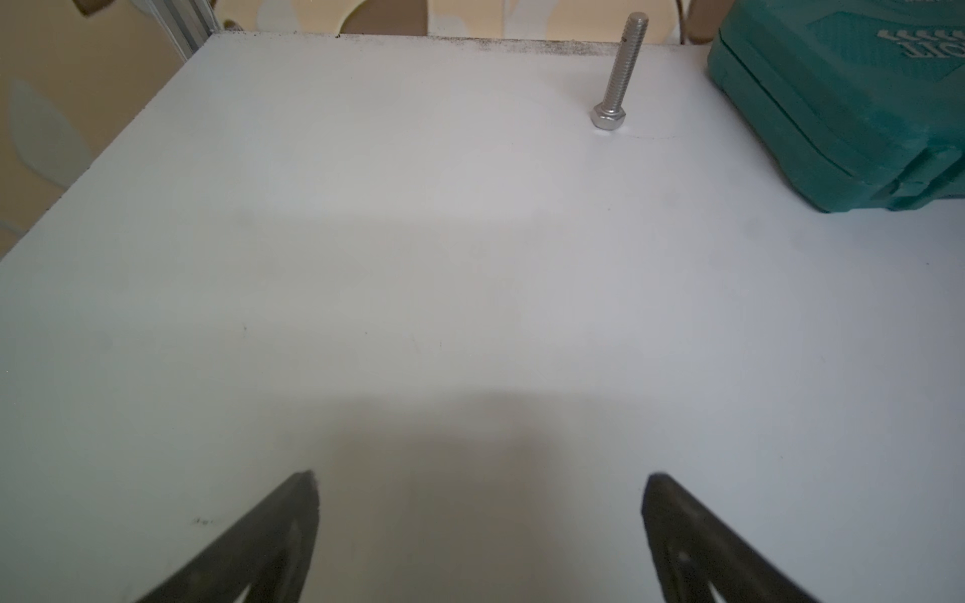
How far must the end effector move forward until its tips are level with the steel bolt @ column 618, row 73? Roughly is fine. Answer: 21 cm
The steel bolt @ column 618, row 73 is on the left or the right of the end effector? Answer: Right
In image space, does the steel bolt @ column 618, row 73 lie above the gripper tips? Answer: Yes
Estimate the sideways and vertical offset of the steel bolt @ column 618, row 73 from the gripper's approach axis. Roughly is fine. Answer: Right: 9 cm, up: 11 cm
